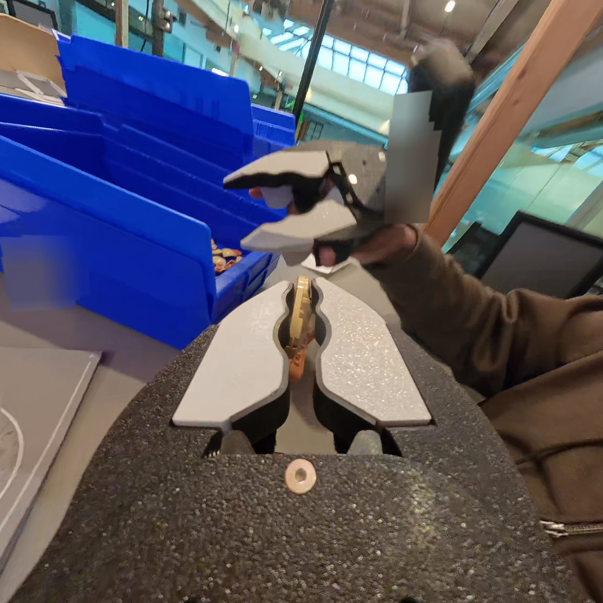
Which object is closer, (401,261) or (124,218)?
(124,218)

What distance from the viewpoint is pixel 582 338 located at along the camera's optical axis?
1.035 feet

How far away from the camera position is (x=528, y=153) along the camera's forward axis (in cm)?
364.3

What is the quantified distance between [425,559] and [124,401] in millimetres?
209

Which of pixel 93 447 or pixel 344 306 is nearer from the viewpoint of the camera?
pixel 344 306

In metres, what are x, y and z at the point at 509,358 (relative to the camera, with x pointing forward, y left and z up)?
(0.368, -0.300, -0.082)

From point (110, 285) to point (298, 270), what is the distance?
311mm

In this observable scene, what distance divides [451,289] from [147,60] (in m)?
0.482

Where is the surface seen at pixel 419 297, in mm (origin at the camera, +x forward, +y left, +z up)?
(337, -156, 4)

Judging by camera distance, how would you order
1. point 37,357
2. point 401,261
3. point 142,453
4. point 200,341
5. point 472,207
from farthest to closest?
point 472,207
point 401,261
point 37,357
point 200,341
point 142,453

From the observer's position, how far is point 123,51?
32.4 centimetres

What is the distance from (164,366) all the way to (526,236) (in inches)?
37.28

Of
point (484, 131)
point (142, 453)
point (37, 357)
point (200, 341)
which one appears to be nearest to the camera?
point (142, 453)

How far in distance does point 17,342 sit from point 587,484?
478 millimetres

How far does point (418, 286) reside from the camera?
32.5 centimetres

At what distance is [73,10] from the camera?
16.089 ft

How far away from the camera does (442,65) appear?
0.146 m

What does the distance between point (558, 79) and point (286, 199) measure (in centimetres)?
576.8

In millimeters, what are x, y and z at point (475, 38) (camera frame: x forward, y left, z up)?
(4227, -2866, 4338)

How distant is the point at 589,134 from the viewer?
3.134 meters

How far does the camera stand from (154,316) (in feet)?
0.719

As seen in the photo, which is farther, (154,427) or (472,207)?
(472,207)

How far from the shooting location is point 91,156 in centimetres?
35.0
